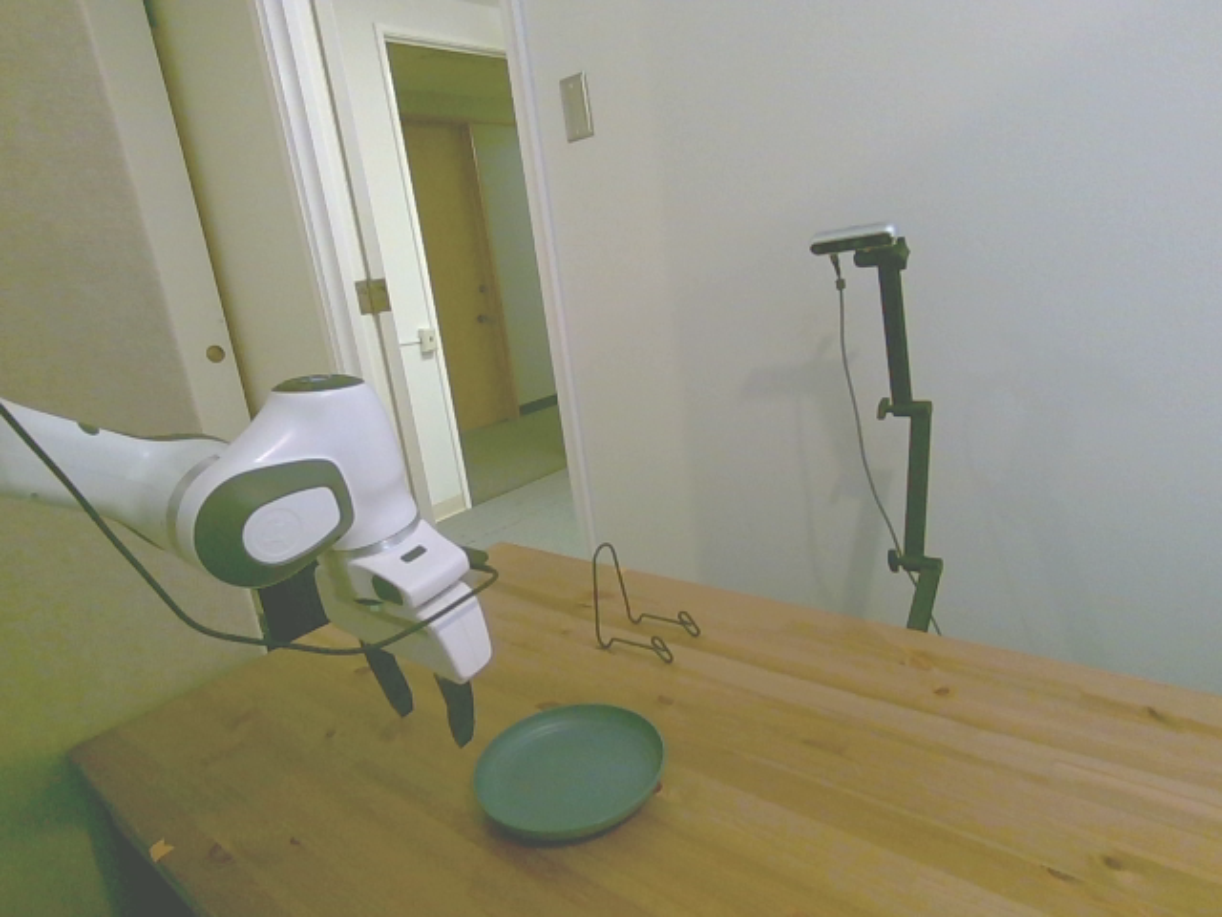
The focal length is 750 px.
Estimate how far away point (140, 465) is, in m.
0.566
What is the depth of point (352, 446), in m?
0.571
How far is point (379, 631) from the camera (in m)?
0.668
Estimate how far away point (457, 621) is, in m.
0.599
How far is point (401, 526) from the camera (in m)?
0.611
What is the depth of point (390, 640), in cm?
66.1
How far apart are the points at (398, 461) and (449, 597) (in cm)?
11.7
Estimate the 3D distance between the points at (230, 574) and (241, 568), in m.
0.009
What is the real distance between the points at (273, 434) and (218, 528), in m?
0.078
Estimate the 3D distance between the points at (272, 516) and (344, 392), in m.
0.108
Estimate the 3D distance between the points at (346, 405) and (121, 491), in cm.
17.6
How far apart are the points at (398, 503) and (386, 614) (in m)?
0.108
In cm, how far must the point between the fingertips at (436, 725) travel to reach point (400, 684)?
5.3
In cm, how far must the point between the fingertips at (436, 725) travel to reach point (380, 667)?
7.6
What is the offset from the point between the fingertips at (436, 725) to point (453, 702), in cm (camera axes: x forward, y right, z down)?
-6.2, 2.9, -4.2
